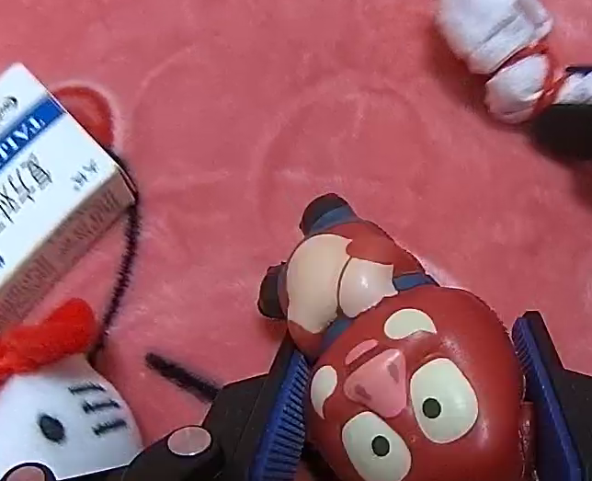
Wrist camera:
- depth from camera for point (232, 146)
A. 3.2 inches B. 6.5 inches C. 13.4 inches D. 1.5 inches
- B. 6.5 inches
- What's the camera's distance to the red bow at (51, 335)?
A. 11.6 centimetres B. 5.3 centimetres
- A. 11.6 centimetres
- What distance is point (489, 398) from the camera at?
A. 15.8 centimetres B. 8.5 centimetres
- B. 8.5 centimetres
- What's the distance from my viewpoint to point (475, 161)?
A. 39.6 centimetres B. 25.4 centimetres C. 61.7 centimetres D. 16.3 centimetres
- D. 16.3 centimetres
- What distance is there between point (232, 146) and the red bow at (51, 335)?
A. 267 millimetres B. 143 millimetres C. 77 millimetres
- C. 77 millimetres
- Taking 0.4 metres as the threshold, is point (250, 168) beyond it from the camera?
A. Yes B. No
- B. No
